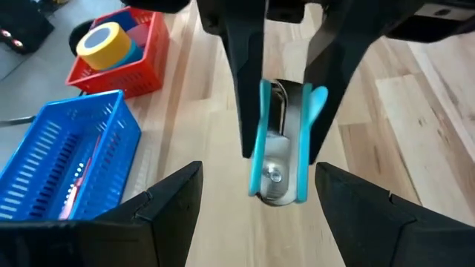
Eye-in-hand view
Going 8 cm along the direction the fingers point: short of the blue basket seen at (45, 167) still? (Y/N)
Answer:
Y
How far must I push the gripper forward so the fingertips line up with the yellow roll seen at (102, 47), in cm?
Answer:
20.2 cm
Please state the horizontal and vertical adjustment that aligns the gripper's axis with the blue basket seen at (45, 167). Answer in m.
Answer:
left: 0.229 m, then down: 0.069 m
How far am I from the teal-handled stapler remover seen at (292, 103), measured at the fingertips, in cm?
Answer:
3.6 cm
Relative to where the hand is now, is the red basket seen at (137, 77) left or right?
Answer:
left
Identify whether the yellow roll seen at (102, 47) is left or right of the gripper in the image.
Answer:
left
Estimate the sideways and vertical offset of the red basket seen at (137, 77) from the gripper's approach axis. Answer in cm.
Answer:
left: 13.9 cm, then up: 2.2 cm
